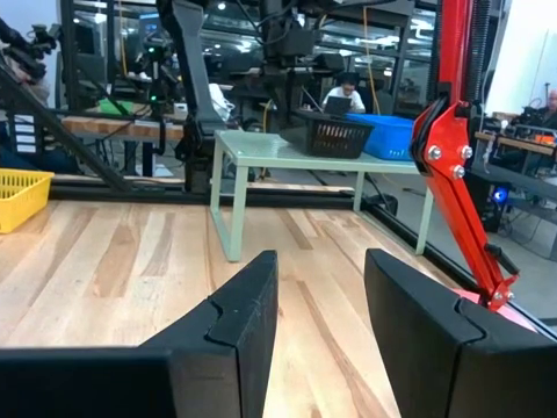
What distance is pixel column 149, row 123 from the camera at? 1.63 m.
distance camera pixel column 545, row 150 2.91 m.
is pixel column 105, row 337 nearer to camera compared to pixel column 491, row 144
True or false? True.
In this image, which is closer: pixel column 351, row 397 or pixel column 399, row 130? Pixel column 351, row 397.
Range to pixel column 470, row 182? 3.44 m.
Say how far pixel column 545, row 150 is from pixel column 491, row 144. 0.54 m.
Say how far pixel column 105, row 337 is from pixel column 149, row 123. 1.41 m.
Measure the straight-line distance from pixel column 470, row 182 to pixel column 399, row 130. 3.28 m.
